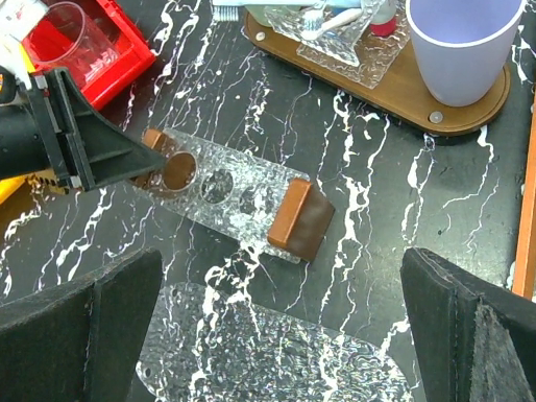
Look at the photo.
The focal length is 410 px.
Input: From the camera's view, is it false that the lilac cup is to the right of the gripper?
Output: no
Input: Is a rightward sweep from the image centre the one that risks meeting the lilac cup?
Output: yes
